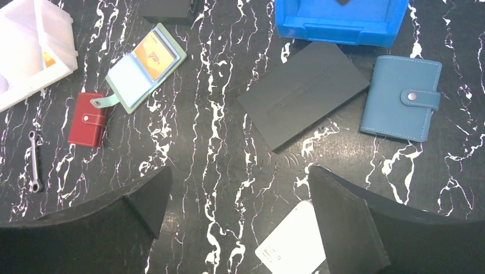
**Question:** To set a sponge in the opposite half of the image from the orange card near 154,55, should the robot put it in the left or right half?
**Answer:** right

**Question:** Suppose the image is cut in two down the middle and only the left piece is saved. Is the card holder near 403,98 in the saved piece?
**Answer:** no

